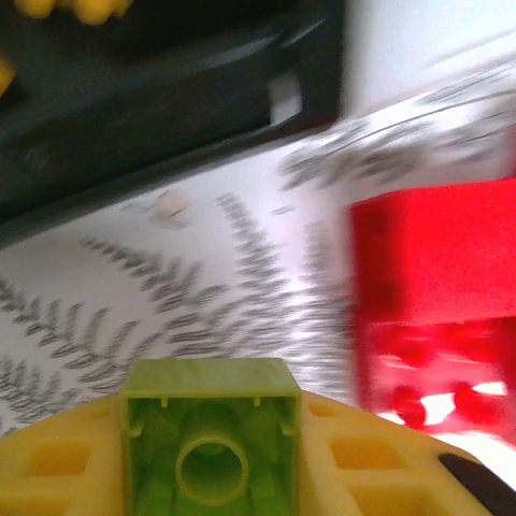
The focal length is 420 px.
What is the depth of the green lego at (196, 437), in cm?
7.2
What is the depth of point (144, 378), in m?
0.081
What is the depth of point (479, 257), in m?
0.094
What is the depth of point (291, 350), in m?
0.125
